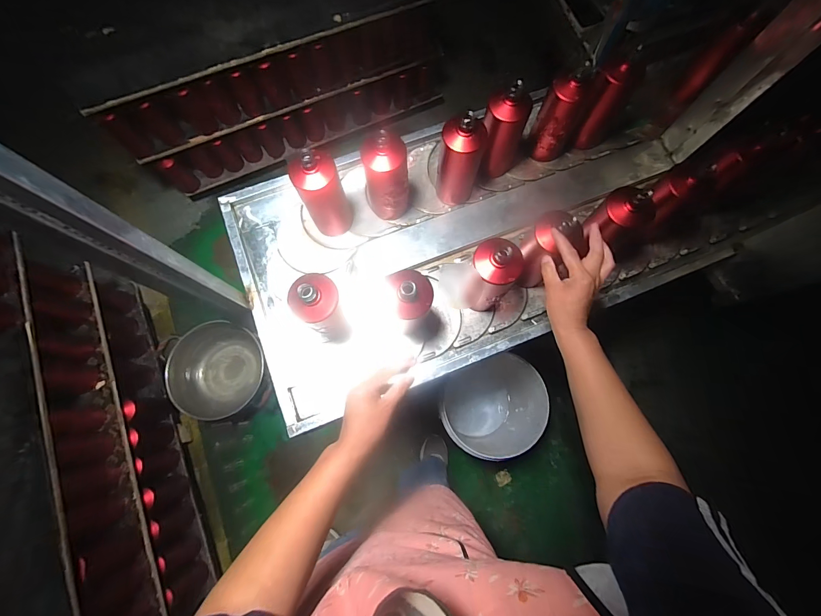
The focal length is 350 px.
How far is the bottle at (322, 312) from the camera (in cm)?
64.0
